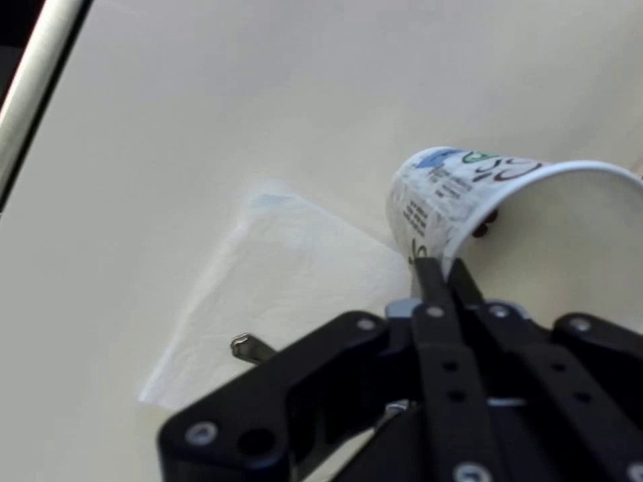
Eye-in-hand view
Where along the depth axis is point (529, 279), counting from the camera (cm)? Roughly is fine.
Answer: 23 cm
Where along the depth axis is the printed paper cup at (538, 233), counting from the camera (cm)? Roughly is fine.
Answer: 23 cm
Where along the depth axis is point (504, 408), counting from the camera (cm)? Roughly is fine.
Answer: 9 cm
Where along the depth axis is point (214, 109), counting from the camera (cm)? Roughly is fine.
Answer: 29 cm
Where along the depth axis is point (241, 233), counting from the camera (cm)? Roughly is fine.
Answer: 31 cm
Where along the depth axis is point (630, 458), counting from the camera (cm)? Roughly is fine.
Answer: 7 cm
